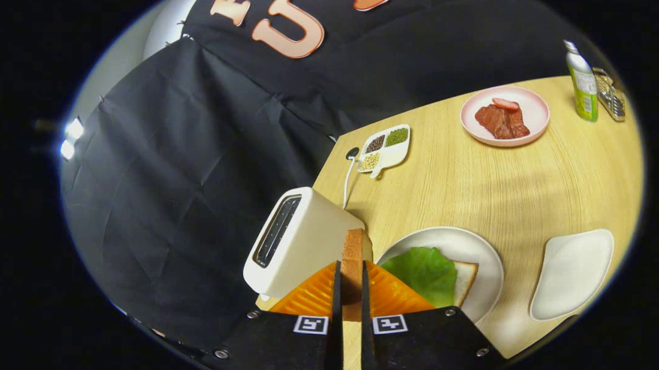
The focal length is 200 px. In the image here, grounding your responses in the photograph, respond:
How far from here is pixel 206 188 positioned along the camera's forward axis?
2.888 ft

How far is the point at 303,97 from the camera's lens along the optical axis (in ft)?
3.168

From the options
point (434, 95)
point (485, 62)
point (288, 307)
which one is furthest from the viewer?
point (434, 95)

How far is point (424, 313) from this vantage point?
6.3cm

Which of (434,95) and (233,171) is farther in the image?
(233,171)

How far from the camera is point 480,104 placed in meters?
0.341

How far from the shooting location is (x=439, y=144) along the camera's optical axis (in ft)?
1.318

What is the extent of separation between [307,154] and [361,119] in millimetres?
367

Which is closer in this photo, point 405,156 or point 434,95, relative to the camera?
point 405,156

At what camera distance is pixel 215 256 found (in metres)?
0.859

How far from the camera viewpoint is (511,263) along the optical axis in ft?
0.525

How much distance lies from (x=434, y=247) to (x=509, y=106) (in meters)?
0.351

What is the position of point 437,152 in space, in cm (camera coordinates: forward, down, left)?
(39.4, -8.4, -23.6)

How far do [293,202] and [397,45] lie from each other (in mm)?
605

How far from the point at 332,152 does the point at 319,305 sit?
0.740 m

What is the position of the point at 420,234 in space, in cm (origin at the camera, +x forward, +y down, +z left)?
(27.9, 9.0, -13.7)

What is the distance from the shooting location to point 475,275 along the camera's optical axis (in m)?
0.182

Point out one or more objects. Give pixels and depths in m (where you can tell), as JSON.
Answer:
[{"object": "white empty tray", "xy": [570, 271]}, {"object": "green bottle", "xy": [583, 85]}, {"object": "white toaster", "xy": [294, 241], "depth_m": 0.283}, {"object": "clear container", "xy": [610, 97]}, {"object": "bread slice", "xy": [466, 278], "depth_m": 0.186}, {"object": "white round plate", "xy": [481, 253], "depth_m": 0.193}]
